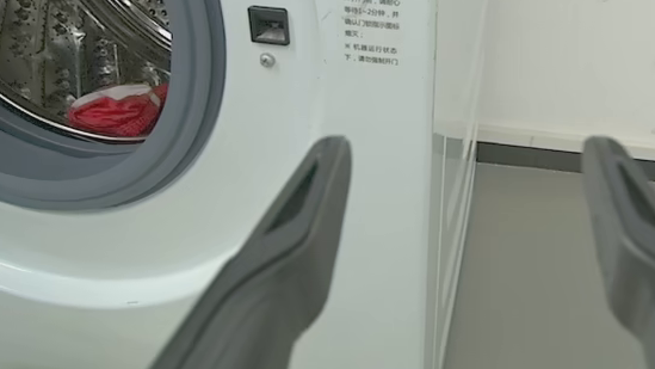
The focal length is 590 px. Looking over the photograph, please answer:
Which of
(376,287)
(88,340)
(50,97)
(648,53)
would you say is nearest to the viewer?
(376,287)

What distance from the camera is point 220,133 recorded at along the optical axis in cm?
40.6

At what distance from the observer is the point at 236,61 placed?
1.205ft

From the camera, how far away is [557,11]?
833mm

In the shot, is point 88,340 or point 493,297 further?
point 493,297

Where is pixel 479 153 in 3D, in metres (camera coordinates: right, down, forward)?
(0.268, -0.055, 1.027)

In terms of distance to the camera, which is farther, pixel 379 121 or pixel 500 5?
pixel 500 5

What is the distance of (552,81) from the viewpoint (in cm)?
90.2

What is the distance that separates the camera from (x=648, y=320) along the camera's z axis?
0.078 metres

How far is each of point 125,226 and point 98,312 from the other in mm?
85

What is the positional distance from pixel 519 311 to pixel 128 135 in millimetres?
519

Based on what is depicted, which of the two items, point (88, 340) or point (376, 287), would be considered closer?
point (376, 287)

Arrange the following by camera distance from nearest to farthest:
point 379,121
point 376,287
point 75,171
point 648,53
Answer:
1. point 379,121
2. point 376,287
3. point 75,171
4. point 648,53

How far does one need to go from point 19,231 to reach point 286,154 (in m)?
0.260

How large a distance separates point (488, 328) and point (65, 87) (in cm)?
58.6

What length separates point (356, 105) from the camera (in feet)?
1.099

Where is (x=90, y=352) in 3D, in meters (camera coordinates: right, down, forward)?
(-0.199, 0.142, 0.571)

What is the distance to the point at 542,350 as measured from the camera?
2.349ft

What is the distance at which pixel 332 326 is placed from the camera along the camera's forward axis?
18.07 inches

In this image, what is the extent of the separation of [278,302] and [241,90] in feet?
1.012

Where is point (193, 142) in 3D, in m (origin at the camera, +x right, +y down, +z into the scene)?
(-0.087, -0.029, 0.417)

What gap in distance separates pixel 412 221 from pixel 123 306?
0.853 ft

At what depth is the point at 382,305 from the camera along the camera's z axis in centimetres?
43.0
